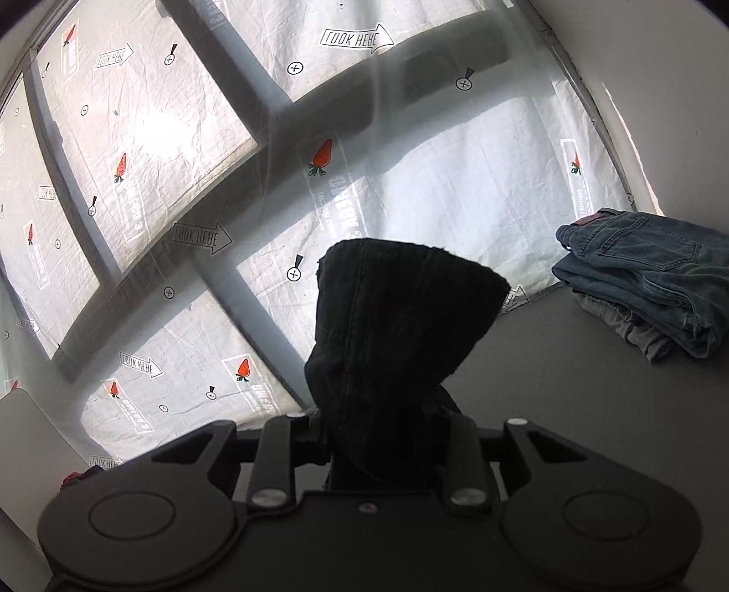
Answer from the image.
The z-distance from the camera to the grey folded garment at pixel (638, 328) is 34.7 centimetres.
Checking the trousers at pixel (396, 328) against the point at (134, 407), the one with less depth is the trousers at pixel (396, 328).
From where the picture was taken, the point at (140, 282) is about 60.4 centimetres away.
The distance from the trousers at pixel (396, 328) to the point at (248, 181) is 53.9 centimetres.
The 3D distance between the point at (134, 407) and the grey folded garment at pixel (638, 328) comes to 109.8 centimetres.
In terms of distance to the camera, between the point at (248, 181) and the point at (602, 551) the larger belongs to the point at (248, 181).
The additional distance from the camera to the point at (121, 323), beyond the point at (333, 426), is 54.4 centimetres.
